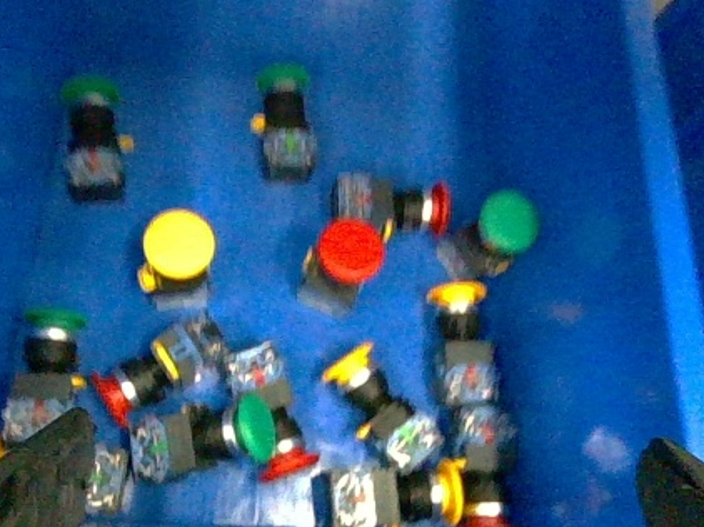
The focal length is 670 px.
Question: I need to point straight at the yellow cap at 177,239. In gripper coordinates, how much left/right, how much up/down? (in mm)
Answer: The sideways and vertical offset from the gripper's axis to the yellow cap at 177,239 is 78 mm to the left and 85 mm down.

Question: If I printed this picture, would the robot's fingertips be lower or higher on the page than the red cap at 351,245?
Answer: The robot's fingertips are lower in the picture.

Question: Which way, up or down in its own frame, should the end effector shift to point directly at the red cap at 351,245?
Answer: To aim directly at the red cap at 351,245, the end effector must shift, in its own frame, down.

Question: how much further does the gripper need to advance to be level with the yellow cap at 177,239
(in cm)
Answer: About 25.5 cm along the axis.

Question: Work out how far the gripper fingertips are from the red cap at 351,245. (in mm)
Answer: Roughly 279 mm.

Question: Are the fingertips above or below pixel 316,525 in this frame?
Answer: The fingertips appear above pixel 316,525 in the frame.

